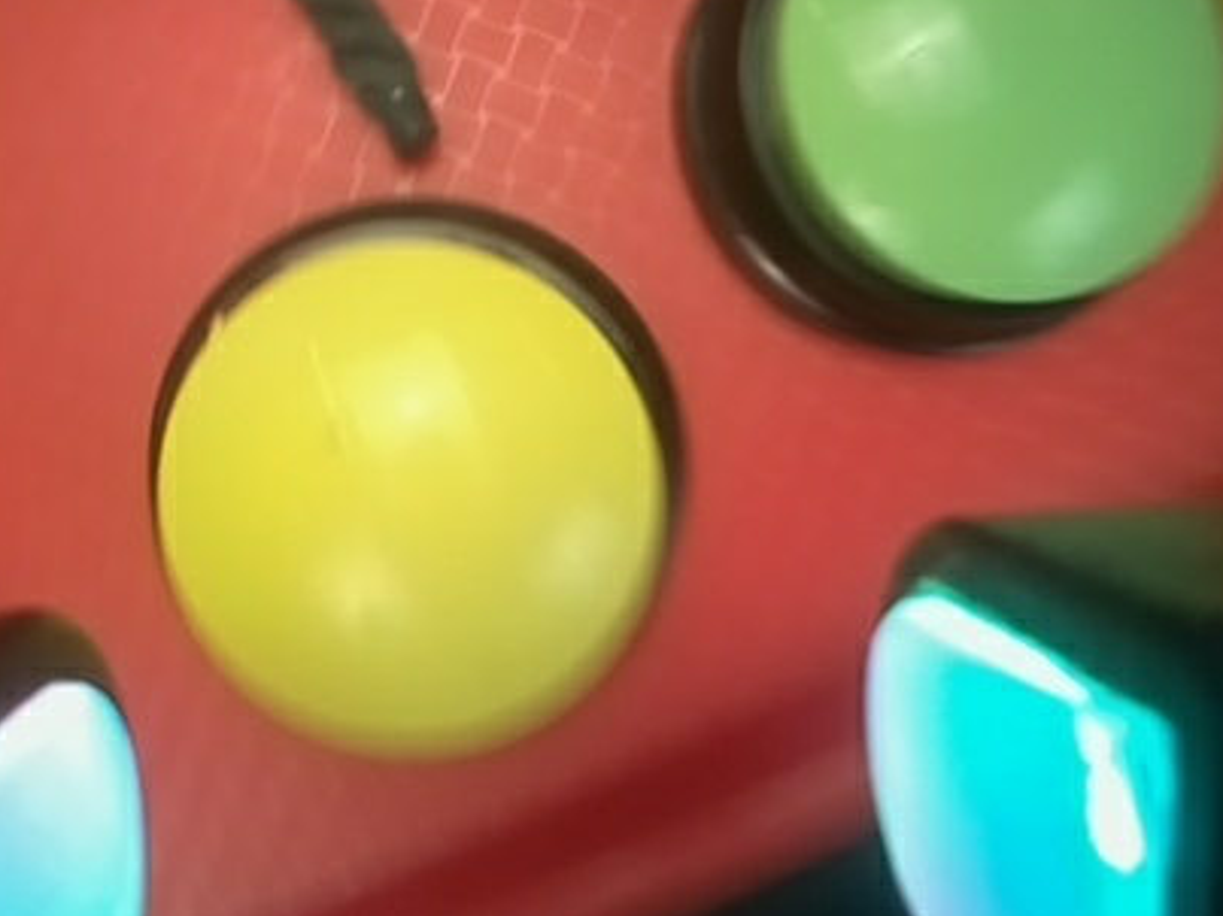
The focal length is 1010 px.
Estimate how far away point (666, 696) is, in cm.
17.0
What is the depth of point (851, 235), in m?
0.143
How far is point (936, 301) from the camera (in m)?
0.147
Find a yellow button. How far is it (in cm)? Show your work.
Pixel: (414, 483)
Edge pixels: (198, 355), (625, 639)
Size in pixels = √((625 - 198)² + (639 - 355)²) = 513 px
Real size ≈ 7.0 cm
Distance from the camera = focal length · real size / size in pixels = 1010 · 7.0 / 513 = 13.8 cm
